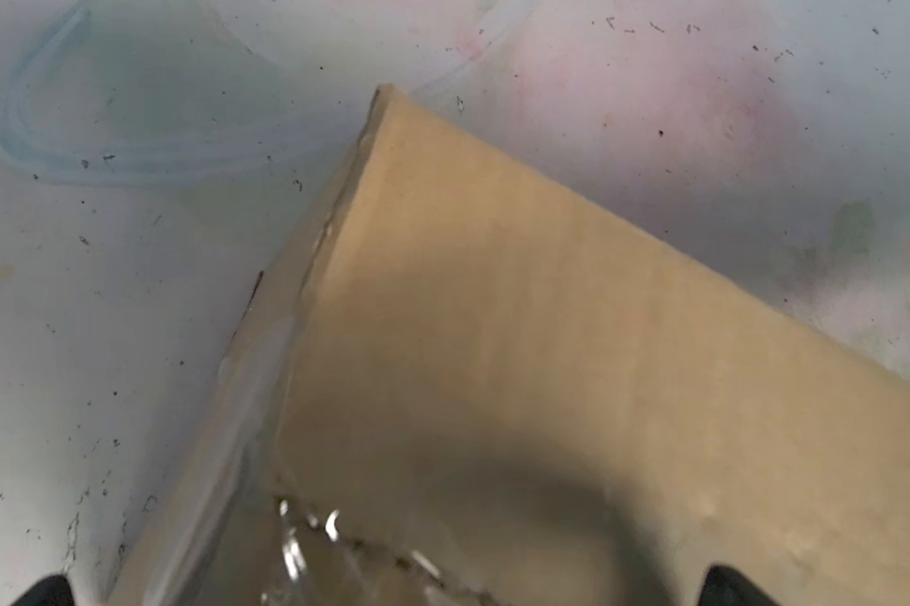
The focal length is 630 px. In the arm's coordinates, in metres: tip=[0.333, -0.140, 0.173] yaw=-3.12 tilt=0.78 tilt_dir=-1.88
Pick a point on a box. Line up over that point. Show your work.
Box: pixel (516, 421)
Where the gripper would land: (376, 601)
Gap right in the image ~ 0.021 m
Gap up in the image ~ 0.025 m
Image right, in the arm's axes = (cos(yaw), sin(yaw)) = (cos(-3.12), sin(-3.12)) = (-1.000, -0.022)
Image up, in the arm's axes = (-sin(yaw), cos(yaw)) = (0.022, -1.000)
Move = gap right * image right + gap up * image up = 0.021 * (-1.000, -0.022) + 0.025 * (0.022, -1.000) = (-0.020, -0.025) m
Target = tip + move = (0.333, -0.140) + (-0.020, -0.025) = (0.313, -0.165) m
Length of the move = sqrt((-0.020)**2 + (-0.025)**2) = 0.032 m
Lined up before the move (within 0.02 m)? 0.032 >= 0.02, so no
